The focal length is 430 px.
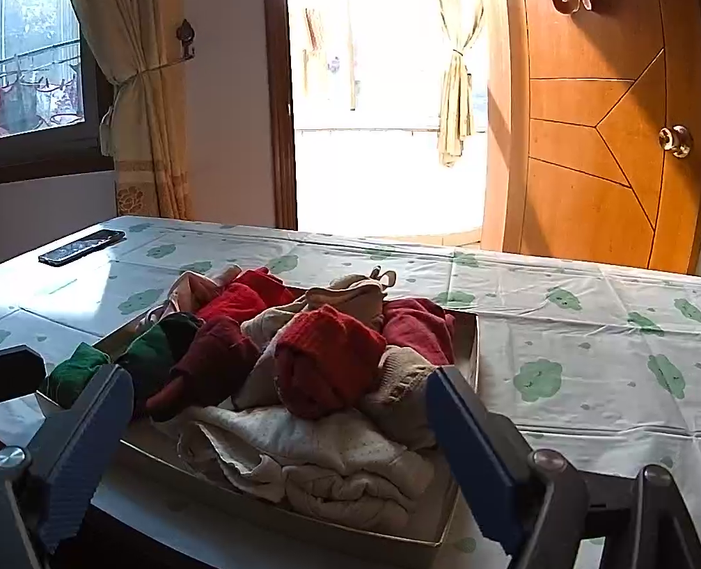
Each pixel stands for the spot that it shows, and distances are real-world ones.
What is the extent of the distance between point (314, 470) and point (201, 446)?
0.075m

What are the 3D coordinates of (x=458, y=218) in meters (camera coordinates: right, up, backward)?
(0.768, 0.453, -2.940)

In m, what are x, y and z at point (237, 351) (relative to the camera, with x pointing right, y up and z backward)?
(-0.071, -0.044, -0.266)

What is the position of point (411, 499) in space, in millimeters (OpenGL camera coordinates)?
(36, -113, -206)

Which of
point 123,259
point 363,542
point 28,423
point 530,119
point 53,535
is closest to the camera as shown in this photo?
point 53,535

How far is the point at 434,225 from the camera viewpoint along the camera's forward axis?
9.607ft

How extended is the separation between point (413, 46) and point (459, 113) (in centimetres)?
55.3

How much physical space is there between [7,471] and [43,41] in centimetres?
162.8

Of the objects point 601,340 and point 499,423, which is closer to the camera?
point 499,423

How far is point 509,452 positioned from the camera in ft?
0.284

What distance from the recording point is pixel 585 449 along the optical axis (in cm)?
26.8

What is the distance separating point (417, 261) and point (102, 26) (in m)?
1.088

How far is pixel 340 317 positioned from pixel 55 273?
1.717 ft

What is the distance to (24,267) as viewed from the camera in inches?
21.72

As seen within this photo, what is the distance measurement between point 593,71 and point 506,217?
24.73 inches

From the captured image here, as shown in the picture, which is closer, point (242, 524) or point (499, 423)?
point (499, 423)

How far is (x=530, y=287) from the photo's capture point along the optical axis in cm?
52.8

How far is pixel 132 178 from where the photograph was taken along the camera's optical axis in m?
1.091

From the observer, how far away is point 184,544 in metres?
0.195

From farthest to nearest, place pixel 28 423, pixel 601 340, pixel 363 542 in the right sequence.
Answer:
pixel 601 340 → pixel 28 423 → pixel 363 542

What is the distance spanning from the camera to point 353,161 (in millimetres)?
2738

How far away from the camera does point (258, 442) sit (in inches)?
8.39

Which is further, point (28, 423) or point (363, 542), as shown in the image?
point (28, 423)
